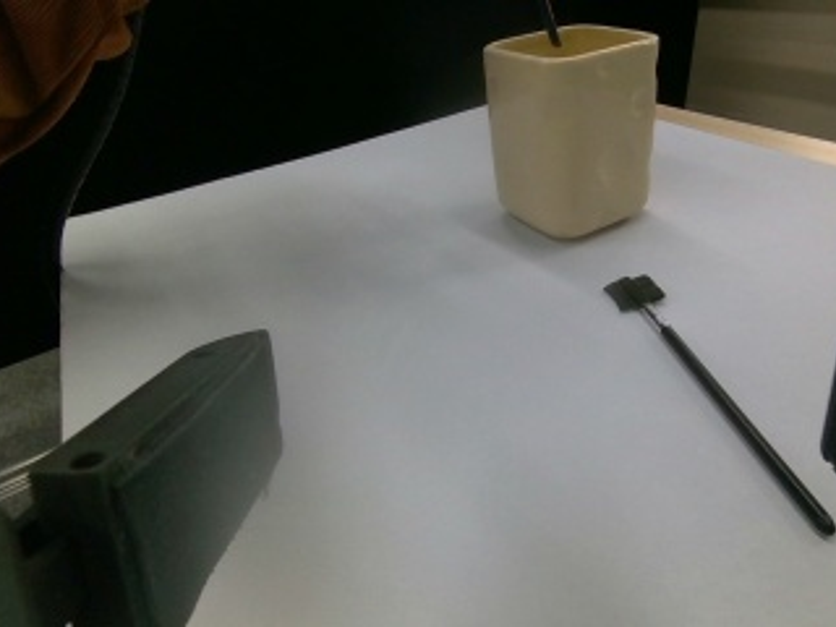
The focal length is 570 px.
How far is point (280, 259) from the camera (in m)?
0.378
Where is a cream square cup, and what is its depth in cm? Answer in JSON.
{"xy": [570, 92], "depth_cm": 30.1}
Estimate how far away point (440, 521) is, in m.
0.201
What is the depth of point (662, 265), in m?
0.324
